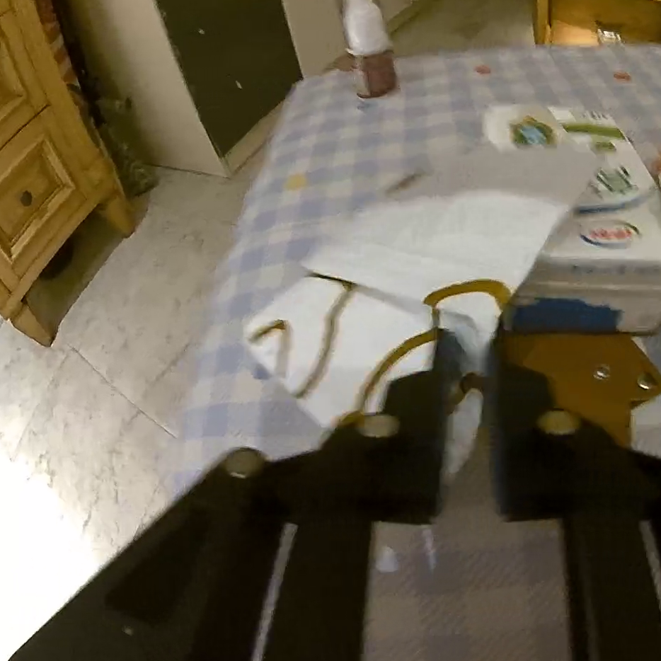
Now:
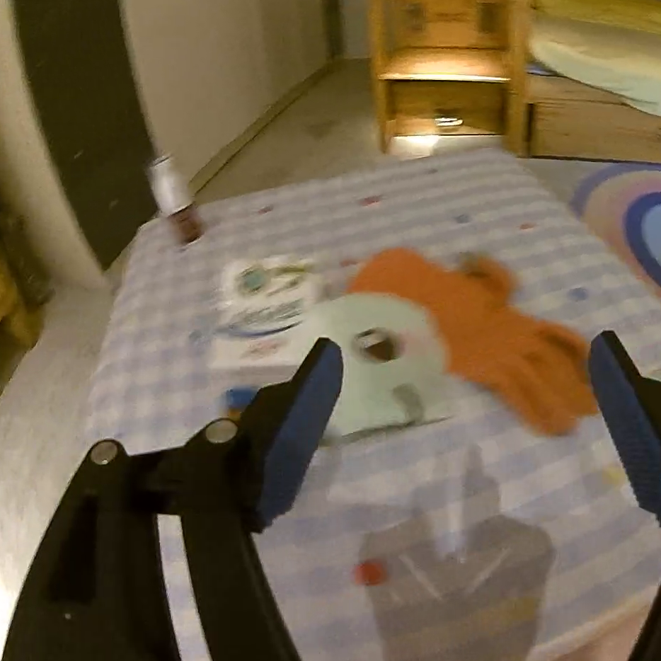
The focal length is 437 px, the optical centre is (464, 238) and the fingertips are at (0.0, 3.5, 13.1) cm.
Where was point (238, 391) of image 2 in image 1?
[567, 301]
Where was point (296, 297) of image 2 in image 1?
[619, 165]
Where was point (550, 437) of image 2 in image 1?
out of view
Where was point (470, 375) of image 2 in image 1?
out of view
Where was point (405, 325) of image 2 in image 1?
out of view
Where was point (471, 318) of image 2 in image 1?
out of view
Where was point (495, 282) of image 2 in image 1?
out of view
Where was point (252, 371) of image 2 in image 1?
[601, 268]
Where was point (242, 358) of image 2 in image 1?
[575, 245]
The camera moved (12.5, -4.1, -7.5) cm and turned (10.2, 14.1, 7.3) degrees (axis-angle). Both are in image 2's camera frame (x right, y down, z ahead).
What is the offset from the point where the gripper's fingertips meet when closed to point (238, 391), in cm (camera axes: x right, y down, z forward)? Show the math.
Same point in image 1: (567, 301)
Lens distortion: too large to triangulate
Depth by eye ≈ 21.2 cm
Right of the camera ≈ -12.8 cm
Down from the camera ≈ 8.6 cm
Offset = (right, down, depth) - fingertips = (-12.8, 8.6, 21.2) - (0.0, 3.5, 13.1) = (-12.8, 5.1, 8.1) cm
Would the fingertips close on that exact spot? no
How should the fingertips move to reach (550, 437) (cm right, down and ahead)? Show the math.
Same point in image 1: out of view, so can't triangulate
Depth by eye ≈ 22.8 cm
Right of the camera ≈ 4.9 cm
Down from the camera ≈ 11.3 cm
Offset = (right, down, depth) - fingertips = (4.9, 11.3, 22.8) - (0.0, 3.5, 13.1) = (4.9, 7.8, 9.7) cm
Would the fingertips close on that exact spot? no
